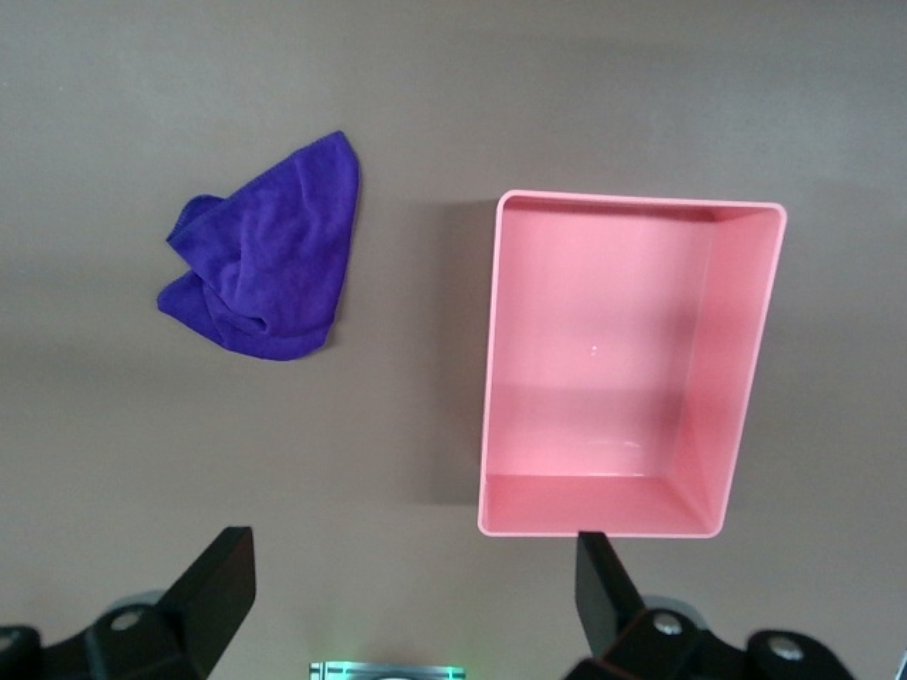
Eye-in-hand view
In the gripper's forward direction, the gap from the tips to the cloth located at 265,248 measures 36.7 centimetres.
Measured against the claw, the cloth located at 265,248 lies left.
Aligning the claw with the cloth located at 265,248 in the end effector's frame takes 16.6 centimetres to the left and 10.6 centimetres up.
